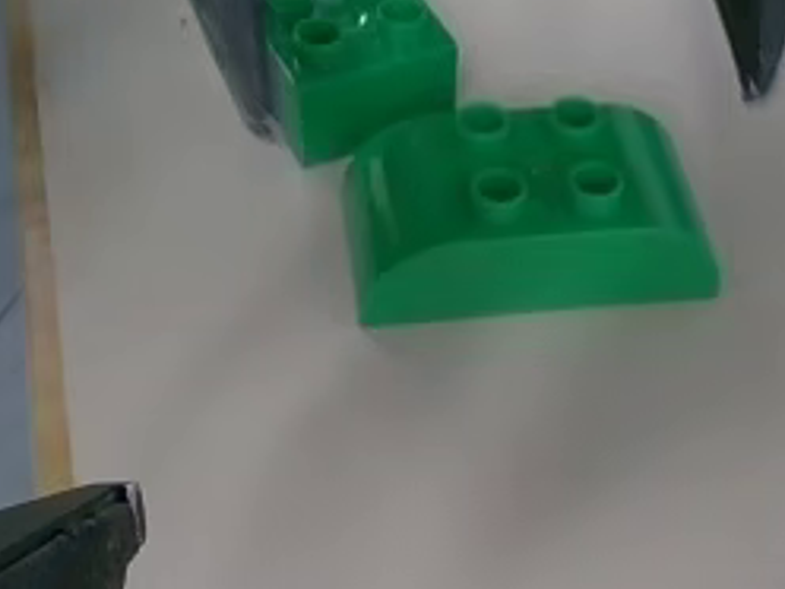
Input: I need the width of the small green block seen at x=485, y=210. Give it in m.
Output: 0.035 meters
Input: what length is the small green block seen at x=485, y=210
Give it in m.
Output: 0.057 meters
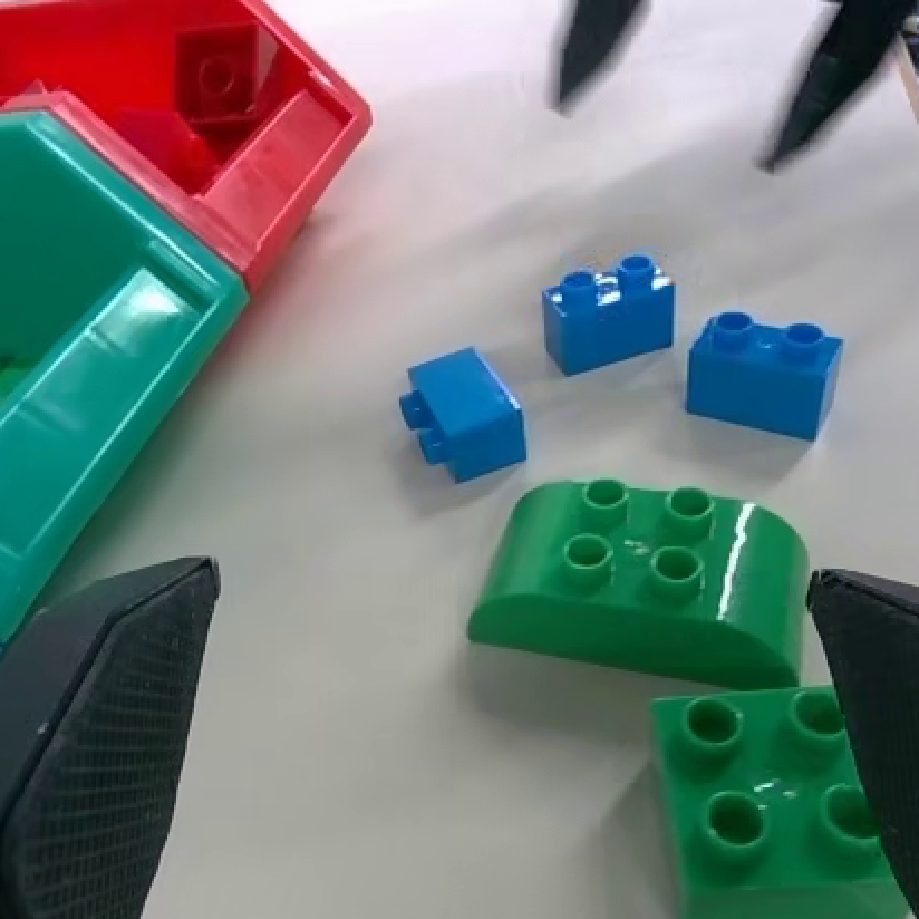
Input: I need the width of the small blue block seen at x=761, y=378. Give it in m.
Output: 0.024 meters
Input: what length is the small blue block seen at x=761, y=378
Give it in m.
Output: 0.035 meters
